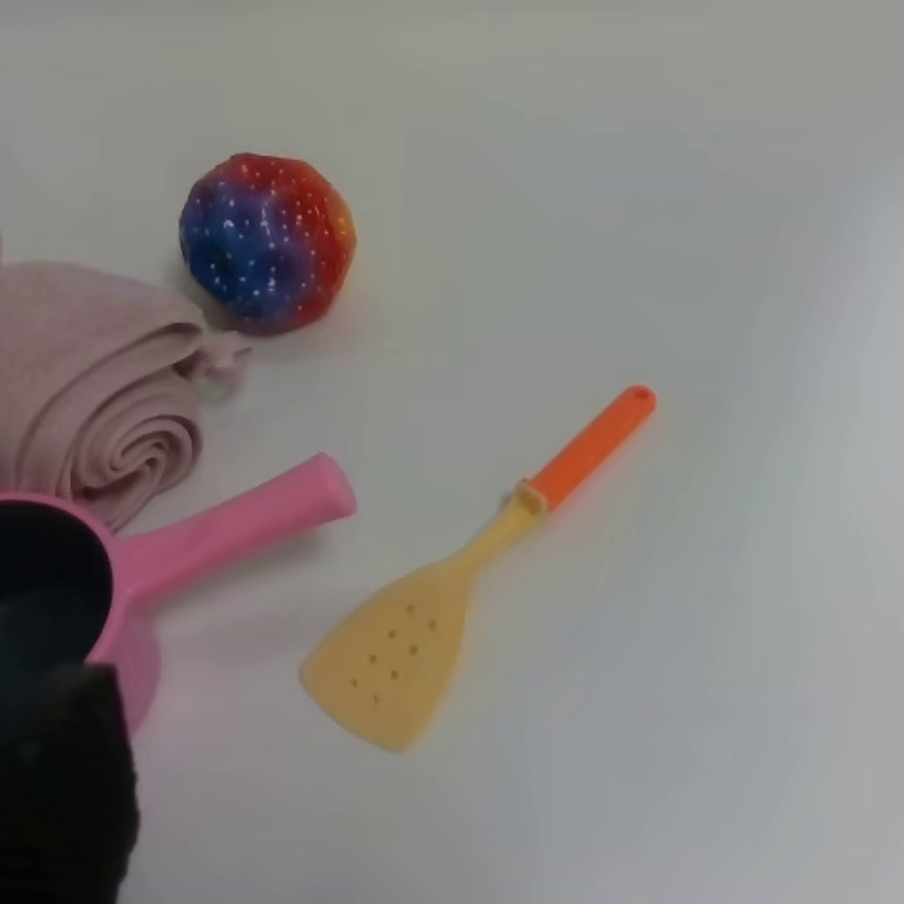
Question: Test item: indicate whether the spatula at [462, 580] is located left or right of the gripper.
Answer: left

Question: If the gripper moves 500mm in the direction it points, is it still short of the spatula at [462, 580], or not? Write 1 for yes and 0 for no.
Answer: 0

